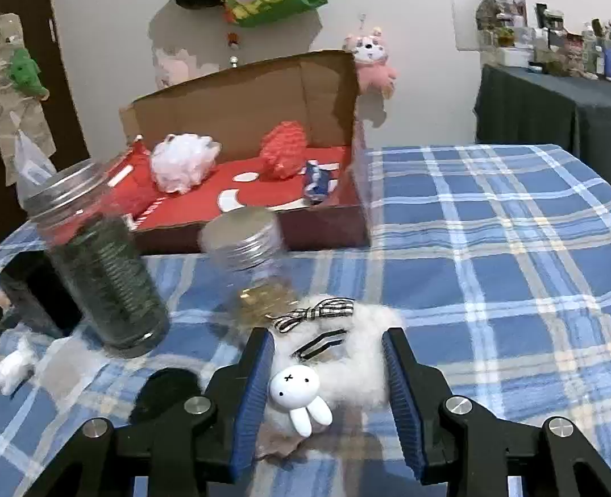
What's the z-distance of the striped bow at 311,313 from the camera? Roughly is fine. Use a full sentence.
From the viewpoint of this photo, the striped bow at 311,313 is 132 millimetres away.
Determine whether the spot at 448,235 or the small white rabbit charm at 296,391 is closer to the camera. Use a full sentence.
Of the spot at 448,235 and the small white rabbit charm at 296,391, the one in front from the camera's view is the small white rabbit charm at 296,391.
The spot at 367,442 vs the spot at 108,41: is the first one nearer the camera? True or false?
True.
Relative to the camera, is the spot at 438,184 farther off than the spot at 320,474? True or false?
True.
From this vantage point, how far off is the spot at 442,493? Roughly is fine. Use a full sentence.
From the lens, the spot at 442,493 is about 109 millimetres away.
